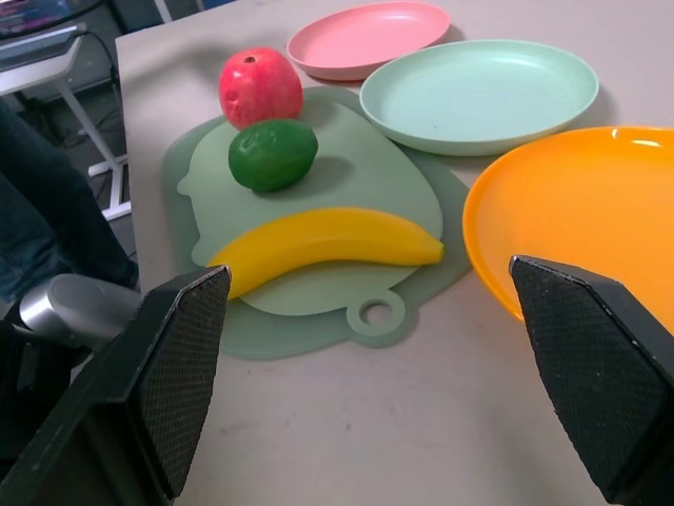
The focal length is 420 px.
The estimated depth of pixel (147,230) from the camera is 343 mm.
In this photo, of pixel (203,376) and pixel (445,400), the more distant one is pixel (445,400).
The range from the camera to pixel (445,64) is 423 mm.
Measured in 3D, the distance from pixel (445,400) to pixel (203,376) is 151 mm.
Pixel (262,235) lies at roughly 256 mm from the camera.
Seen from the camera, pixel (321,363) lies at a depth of 227 mm.
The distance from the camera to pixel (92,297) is 468 mm.
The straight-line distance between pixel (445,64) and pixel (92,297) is 461 mm.
